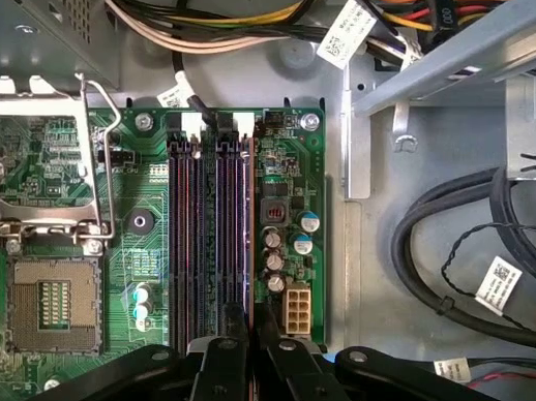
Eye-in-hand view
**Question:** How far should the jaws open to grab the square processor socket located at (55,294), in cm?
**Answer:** Just about 4.1 centimeters.

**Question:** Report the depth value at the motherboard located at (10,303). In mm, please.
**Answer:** Close to 178 millimeters.

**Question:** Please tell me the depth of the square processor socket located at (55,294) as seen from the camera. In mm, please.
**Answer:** It's 179 millimeters away.

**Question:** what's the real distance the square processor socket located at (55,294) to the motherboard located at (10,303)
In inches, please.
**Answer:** About 0.8 inches.

